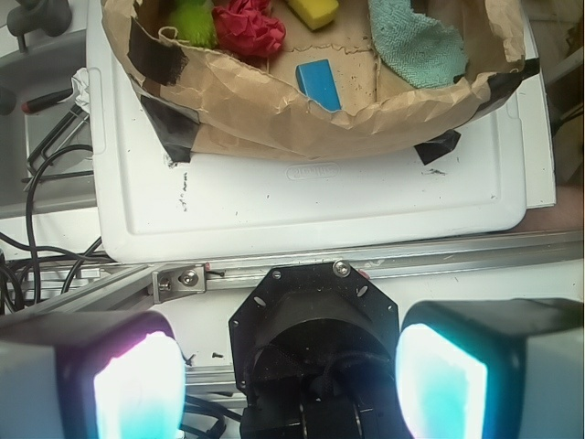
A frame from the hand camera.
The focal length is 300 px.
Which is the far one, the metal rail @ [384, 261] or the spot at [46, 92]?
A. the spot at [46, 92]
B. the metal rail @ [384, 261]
A.
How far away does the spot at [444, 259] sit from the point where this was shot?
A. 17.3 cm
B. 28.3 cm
B.
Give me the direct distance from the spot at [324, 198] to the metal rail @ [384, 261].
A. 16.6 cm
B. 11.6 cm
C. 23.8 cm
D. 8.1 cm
D.
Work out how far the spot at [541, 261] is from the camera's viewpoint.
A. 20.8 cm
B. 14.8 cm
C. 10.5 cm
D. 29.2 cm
D.
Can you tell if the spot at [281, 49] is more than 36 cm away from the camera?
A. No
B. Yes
A.
